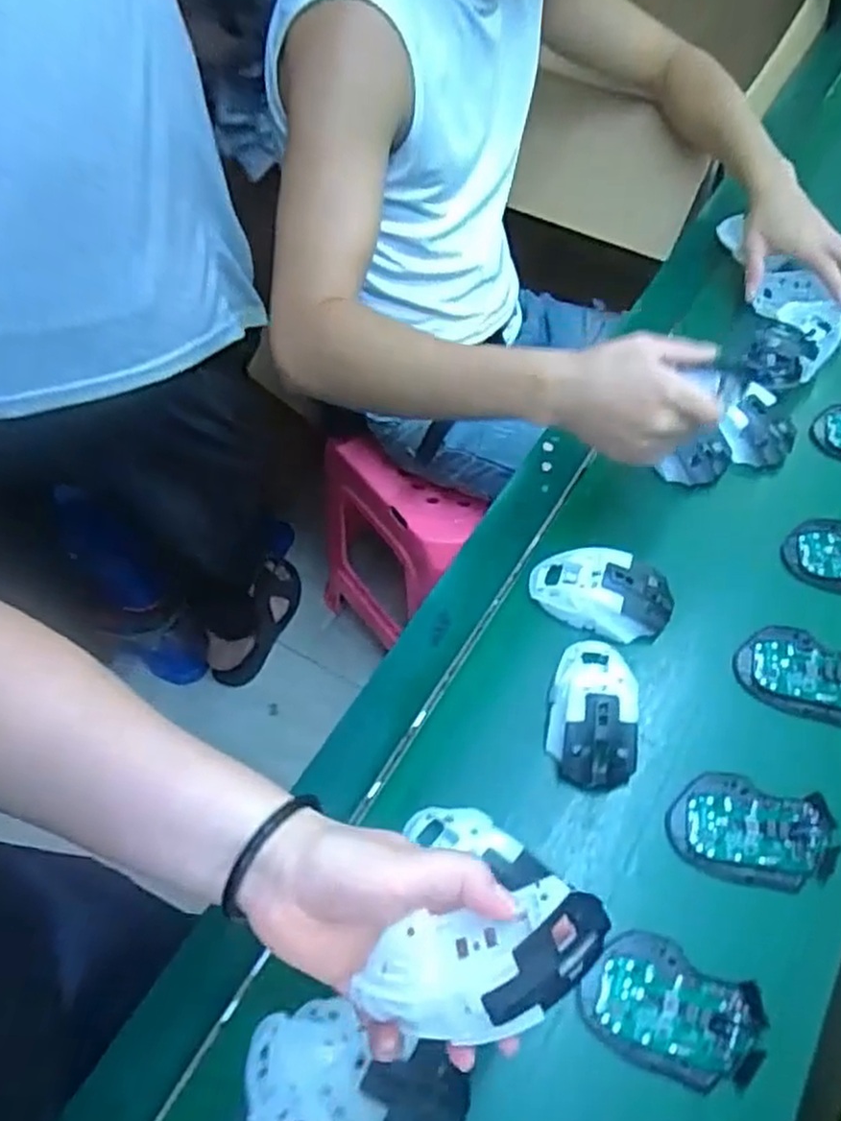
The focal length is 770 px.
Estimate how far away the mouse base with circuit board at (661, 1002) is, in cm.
49.6
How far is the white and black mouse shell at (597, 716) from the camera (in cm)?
58.6
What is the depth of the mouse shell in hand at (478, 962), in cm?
33.2
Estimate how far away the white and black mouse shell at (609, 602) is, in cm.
63.6
